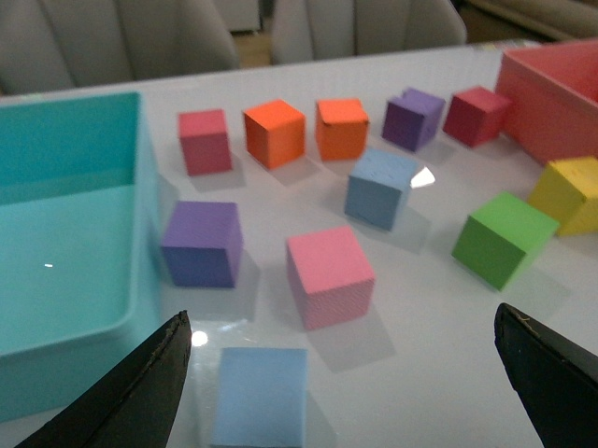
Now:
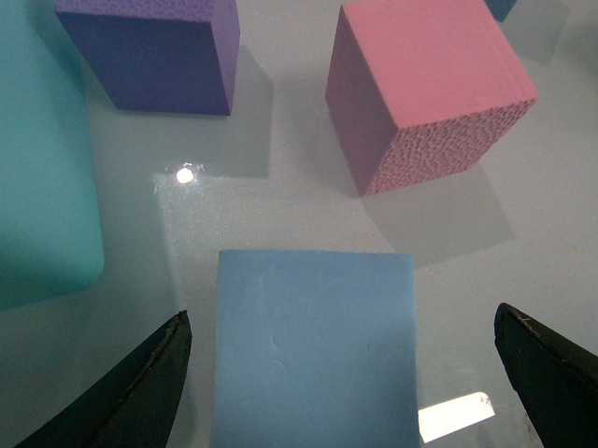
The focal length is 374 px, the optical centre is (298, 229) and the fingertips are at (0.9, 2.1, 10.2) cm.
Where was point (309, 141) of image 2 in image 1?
[278, 300]
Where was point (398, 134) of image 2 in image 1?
[308, 297]
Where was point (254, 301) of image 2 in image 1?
[232, 370]
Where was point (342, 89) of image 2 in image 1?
[290, 273]
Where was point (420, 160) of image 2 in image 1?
[329, 309]
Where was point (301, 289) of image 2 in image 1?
[253, 366]
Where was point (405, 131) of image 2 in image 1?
[310, 295]
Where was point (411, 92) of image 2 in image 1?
[313, 277]
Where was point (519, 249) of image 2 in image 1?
[399, 360]
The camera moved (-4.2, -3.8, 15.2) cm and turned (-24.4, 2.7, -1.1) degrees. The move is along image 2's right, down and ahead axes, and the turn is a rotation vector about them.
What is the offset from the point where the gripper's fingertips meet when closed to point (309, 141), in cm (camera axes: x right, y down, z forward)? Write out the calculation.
Same point in image 1: (278, 300)
Lens distortion: small
Without the rotation = (278, 300) rotated by (24.4, -2.7, 1.1) degrees = (260, 138)
Parallax in x = 260 - 309 = -49 px
Pixels from centre = 260 - 298 = -38 px
Depth = (focal length * move right - pixels from centre * move ahead) / parallax = (374 * (-4.2) - (-38) * 15.2) / (-49) = (-1570.8 - (-577.6)) / (-49) = -993.2 / (-49) = 20.3 cm
Right of the camera = (x - centre x) * depth / focal length = (309 - 298) * 20.3 / 374 = 0.6 cm
Down from the camera = (y - centre y) * depth / focal length = (141 - 229) * 20.3 / 374 = -4.8 cm
Offset = (right, down, depth) - fingertips = (0.6, -4.8, 20.3) - (0.9, 2.1, 10.2) = (-0.3, -6.9, 10.1) cm
Is that point where the fingertips would close? no
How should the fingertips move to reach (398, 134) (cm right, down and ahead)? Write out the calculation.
Same point in image 1: (308, 297)
Lens distortion: small
Without the rotation = (308, 297) rotated by (24.4, -2.7, 1.1) degrees = (290, 135)
Parallax in x = 290 - 398 = -108 px
Pixels from centre = 290 - 298 = -8 px
Depth = (focal length * move right - pixels from centre * move ahead) / parallax = (374 * (-4.2) - (-8) * 15.2) / (-108) = (-1570.8 - (-121.6)) / (-108) = -1449.2 / (-108) = 13.4 cm
Right of the camera = (x - centre x) * depth / focal length = (398 - 298) * 13.4 / 374 = 3.6 cm
Down from the camera = (y - centre y) * depth / focal length = (134 - 229) * 13.4 / 374 = -3.4 cm
Offset = (right, down, depth) - fingertips = (3.6, -3.4, 13.4) - (0.9, 2.1, 10.2) = (2.7, -5.5, 3.2) cm
Is that point where the fingertips would close? no
